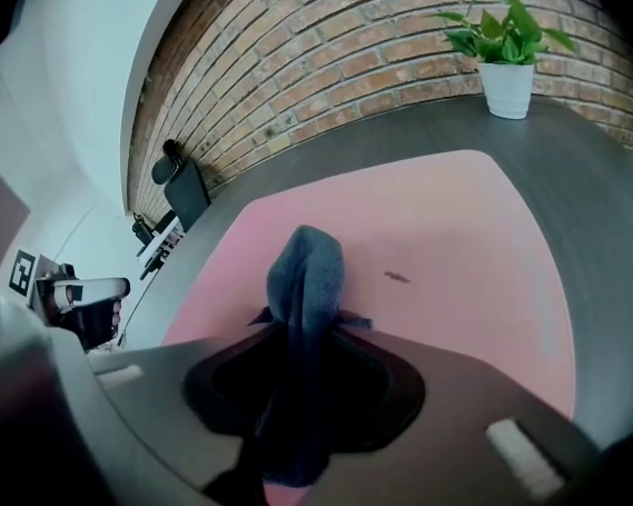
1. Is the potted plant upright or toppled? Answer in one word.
Upright
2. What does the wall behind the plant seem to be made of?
It seems to be made of bricks.
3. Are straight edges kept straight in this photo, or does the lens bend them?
The lens bends them, giving a strong fisheye-style curve.
4. Less than 60 mm between the lens and the blue cloth seen at [306, 268]? Return JSON.
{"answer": false}
5. Guess how far point [424, 152] is from the lens. [millimetres] Return JSON.
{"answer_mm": 192}
